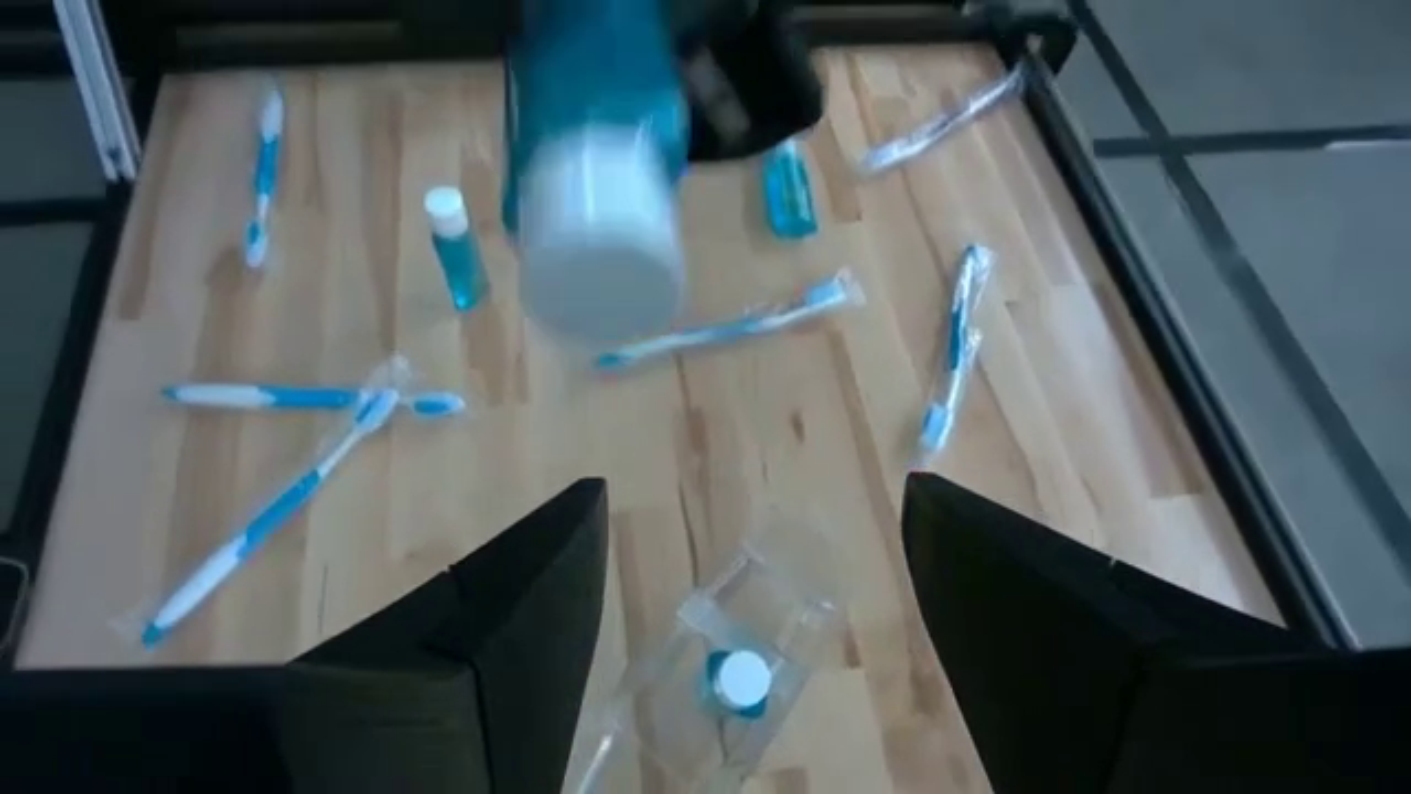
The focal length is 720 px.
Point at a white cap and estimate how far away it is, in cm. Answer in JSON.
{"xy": [600, 243], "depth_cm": 9.2}
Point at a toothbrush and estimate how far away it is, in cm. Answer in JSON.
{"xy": [223, 563], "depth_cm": 39.9}
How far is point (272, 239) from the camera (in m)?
0.51
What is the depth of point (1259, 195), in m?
1.85
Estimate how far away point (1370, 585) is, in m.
1.39
